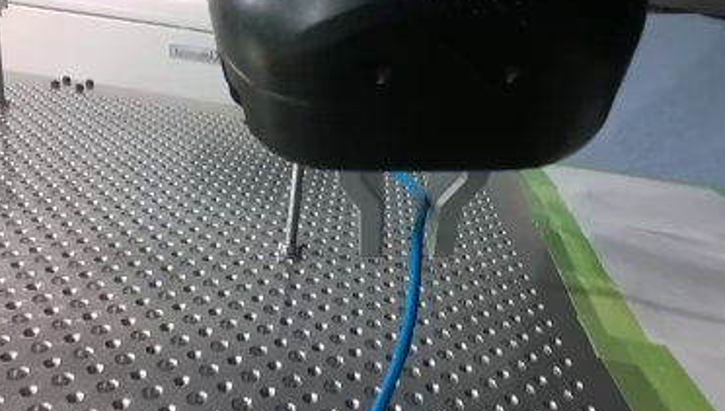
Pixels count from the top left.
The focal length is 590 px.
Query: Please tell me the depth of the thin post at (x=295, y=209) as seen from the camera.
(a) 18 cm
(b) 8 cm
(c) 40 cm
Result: c
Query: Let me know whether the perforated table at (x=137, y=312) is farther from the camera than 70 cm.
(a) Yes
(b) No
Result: b
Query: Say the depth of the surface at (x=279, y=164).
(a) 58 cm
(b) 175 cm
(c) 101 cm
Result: a
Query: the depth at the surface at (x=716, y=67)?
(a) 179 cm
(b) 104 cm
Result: b
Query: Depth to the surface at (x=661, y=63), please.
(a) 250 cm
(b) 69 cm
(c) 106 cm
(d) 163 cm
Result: c
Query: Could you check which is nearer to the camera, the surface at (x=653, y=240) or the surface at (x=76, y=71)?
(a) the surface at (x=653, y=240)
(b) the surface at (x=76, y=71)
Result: a
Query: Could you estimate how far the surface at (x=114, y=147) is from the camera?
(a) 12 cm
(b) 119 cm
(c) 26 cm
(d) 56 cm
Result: d
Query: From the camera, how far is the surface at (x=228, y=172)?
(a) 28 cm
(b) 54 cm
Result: b
